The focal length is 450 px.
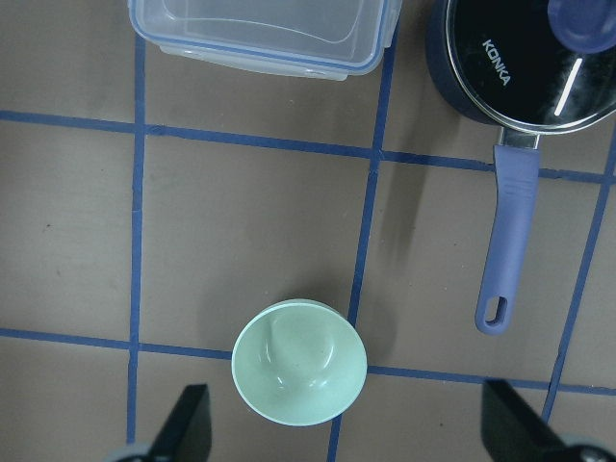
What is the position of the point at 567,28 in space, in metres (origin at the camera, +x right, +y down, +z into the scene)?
(0.186, -0.147, 0.320)

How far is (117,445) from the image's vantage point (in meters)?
0.530

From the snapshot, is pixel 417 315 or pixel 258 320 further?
pixel 417 315

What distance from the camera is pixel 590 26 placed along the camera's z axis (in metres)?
0.315

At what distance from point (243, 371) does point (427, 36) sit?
36.9 centimetres

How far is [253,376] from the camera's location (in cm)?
46.2

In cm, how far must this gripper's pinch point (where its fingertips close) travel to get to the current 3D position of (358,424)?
39.8

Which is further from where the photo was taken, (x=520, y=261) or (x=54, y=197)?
(x=54, y=197)

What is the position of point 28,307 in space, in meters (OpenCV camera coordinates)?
(-0.308, 0.082, 0.489)

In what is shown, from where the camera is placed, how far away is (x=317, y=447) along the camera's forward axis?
528 millimetres

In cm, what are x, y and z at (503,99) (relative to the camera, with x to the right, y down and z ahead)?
(15.1, -10.3, 34.7)

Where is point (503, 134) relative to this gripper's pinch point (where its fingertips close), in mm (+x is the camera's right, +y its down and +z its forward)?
(149, -139, 211)

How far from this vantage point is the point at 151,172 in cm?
45.3

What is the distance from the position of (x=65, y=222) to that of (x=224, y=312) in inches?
7.49

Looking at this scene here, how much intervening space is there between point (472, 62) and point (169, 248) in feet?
1.101

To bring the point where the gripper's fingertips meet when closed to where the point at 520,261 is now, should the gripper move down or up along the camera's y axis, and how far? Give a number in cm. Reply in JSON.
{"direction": "up", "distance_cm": 3.4}

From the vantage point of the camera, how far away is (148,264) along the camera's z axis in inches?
18.75

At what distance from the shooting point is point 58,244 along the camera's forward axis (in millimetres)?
472

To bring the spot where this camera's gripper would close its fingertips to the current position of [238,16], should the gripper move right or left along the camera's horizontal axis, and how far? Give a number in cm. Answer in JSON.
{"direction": "left", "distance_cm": 6.7}

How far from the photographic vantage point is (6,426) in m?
0.526

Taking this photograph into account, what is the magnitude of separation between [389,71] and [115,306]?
0.376 m

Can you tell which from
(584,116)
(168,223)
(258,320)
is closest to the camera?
(584,116)

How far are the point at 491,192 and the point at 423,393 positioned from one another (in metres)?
0.237

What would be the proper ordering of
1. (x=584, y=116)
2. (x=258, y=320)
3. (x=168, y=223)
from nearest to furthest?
1. (x=584, y=116)
2. (x=258, y=320)
3. (x=168, y=223)

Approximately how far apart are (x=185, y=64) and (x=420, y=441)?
1.599 ft

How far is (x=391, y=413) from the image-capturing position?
0.516 metres

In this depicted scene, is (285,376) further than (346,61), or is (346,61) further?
(285,376)
